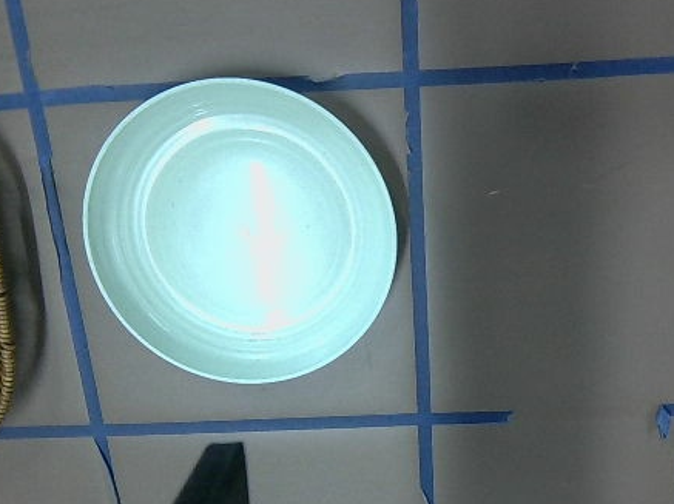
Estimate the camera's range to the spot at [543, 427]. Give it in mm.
Maybe 503 millimeters.
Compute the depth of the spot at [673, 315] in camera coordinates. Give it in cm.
46.9 centimeters, roughly.
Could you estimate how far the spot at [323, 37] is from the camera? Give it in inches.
About 17.5 inches from the camera.
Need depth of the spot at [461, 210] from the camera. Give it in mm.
465 millimeters or so.
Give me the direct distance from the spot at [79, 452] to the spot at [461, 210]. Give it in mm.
I get 332 millimeters.
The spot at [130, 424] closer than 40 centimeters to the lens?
No.
